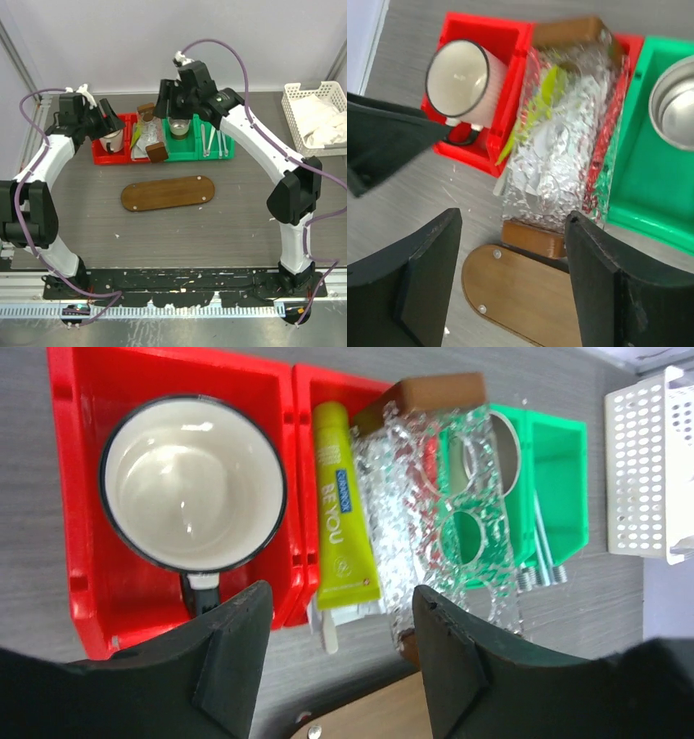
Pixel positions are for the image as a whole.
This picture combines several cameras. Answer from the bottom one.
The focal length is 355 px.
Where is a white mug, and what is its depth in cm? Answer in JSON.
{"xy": [191, 481], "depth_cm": 18.6}
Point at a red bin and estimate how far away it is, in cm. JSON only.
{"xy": [74, 510], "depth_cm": 16.4}
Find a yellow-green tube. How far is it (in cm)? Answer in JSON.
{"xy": [342, 522], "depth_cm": 23.1}
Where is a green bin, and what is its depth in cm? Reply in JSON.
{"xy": [565, 486], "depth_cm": 42.1}
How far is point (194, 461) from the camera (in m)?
0.183
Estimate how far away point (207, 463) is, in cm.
18.4
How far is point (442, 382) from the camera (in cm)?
20.0
